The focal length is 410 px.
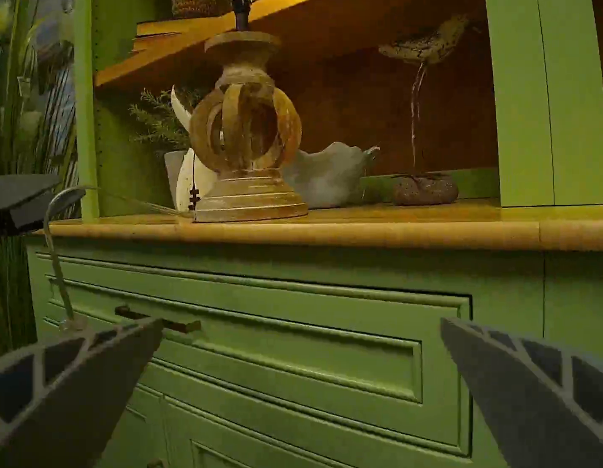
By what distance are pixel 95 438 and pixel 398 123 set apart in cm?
75.7

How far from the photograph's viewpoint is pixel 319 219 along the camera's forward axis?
40.8cm

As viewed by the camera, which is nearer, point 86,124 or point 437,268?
point 437,268

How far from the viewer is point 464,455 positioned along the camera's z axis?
32.3 cm

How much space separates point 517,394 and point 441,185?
513 millimetres

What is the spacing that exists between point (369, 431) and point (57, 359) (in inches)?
13.79

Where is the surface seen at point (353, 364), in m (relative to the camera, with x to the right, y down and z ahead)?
(0.048, 0.121, 0.381)

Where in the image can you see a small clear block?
[73,326]

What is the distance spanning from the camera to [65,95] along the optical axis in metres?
1.32

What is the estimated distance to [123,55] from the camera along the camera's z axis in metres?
0.93

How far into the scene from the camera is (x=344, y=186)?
61.8 centimetres

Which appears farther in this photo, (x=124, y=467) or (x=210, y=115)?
(x=124, y=467)

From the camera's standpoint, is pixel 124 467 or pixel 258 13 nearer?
pixel 258 13

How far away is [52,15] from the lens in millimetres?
1453

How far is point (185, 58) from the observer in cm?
72.6

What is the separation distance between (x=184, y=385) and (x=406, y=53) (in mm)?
550

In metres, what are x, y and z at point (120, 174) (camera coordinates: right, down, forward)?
(-0.421, -0.135, 0.931)

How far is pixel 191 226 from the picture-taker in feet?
1.48
